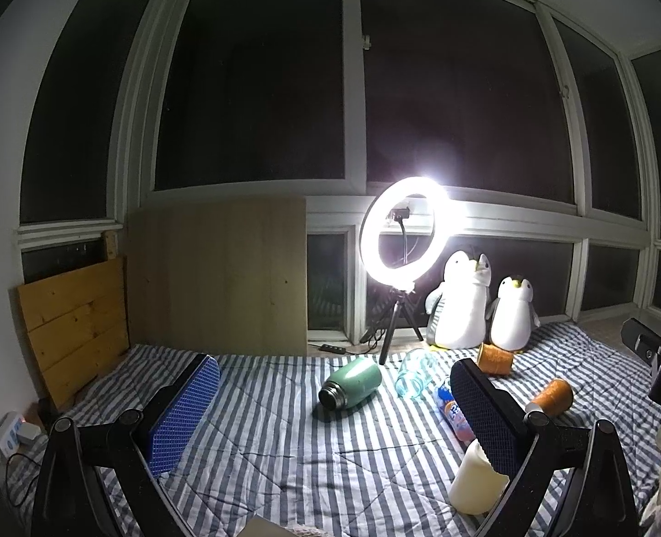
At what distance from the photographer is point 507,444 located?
5.9 cm

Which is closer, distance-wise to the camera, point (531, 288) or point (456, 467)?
point (456, 467)

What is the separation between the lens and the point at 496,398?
2.93 inches

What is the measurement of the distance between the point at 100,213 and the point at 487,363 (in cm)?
112.7

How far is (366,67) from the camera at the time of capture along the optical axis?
69.0cm

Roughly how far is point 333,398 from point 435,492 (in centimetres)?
23.8

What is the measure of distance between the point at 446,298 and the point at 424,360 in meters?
0.258

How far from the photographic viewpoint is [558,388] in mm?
348

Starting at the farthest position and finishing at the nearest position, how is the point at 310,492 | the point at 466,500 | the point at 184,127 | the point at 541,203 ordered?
1. the point at 541,203
2. the point at 184,127
3. the point at 310,492
4. the point at 466,500

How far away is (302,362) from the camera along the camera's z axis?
0.648 metres

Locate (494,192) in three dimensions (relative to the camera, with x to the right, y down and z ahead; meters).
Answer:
(0.506, -0.238, 0.748)

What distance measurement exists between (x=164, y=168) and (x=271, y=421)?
751 mm

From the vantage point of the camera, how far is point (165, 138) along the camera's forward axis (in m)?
0.698

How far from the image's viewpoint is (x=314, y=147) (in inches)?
28.06

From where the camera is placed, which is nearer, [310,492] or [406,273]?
[310,492]

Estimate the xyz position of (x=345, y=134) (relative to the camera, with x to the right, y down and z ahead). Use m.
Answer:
(0.040, -0.356, 0.691)

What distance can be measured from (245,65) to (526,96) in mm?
970

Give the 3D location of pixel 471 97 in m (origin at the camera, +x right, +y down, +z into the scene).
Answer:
(0.454, -0.558, 0.709)

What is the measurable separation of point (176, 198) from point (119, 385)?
0.525 m

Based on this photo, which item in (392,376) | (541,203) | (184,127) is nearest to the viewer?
(392,376)

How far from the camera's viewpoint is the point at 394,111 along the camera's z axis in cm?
71.9

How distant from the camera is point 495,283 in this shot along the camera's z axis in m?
0.804

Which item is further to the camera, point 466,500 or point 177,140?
point 177,140
